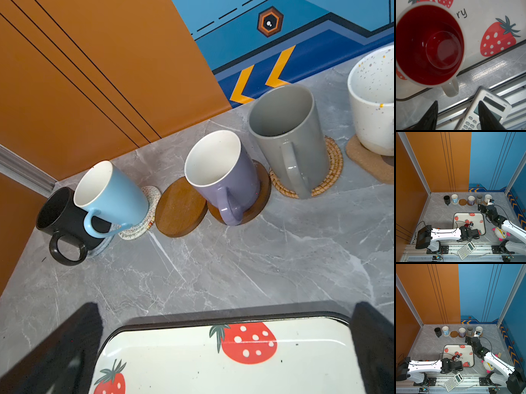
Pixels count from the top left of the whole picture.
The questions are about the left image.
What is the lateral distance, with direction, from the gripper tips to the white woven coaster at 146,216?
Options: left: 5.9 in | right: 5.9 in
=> left: 5.9 in
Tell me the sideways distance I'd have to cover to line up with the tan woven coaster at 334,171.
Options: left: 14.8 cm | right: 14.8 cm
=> right: 14.8 cm
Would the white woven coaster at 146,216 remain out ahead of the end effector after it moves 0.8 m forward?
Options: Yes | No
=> No
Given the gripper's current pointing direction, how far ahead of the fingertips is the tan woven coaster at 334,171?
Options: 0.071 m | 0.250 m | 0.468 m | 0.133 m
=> 0.250 m
